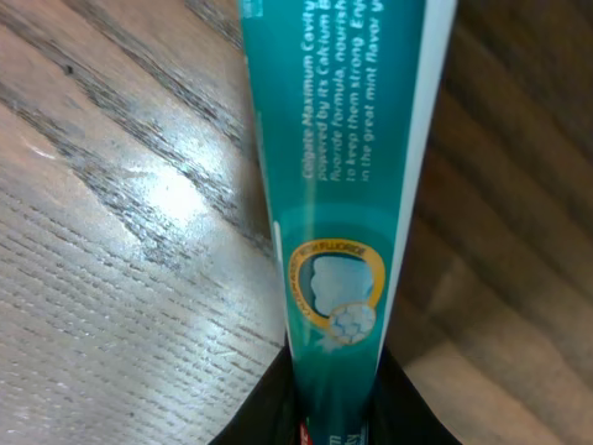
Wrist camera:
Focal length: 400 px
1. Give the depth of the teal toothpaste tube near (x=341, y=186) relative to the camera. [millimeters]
51
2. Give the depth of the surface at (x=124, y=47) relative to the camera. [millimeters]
68
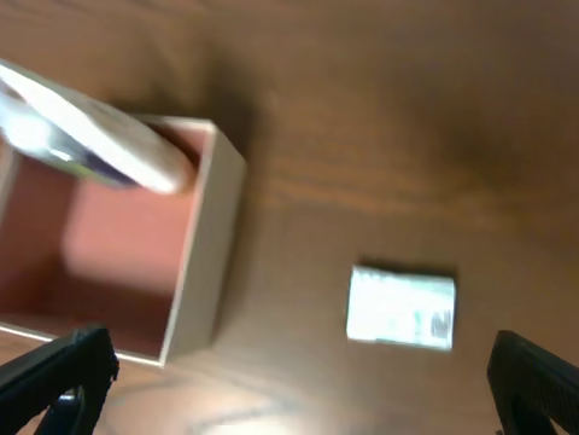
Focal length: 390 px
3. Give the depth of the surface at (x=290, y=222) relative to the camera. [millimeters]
385
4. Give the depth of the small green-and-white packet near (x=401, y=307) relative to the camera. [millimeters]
326
